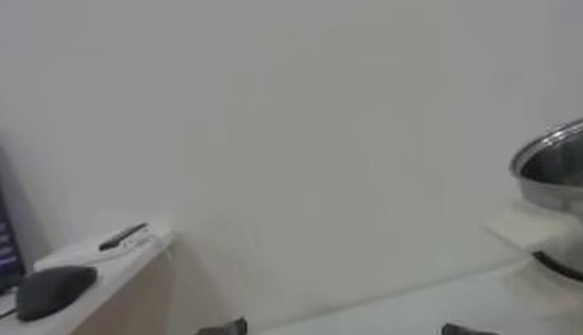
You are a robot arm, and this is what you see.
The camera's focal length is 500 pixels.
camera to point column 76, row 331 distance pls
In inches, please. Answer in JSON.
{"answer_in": 33.5}
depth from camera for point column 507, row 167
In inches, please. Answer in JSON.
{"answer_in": 27.4}
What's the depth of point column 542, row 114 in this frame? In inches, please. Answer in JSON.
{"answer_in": 26.6}
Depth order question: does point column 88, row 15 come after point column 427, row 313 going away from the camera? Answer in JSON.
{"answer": true}
